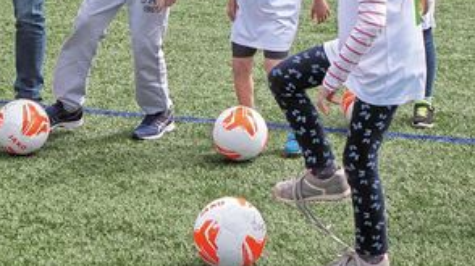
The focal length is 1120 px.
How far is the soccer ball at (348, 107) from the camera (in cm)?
594.1
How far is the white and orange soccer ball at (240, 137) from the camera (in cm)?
530.5
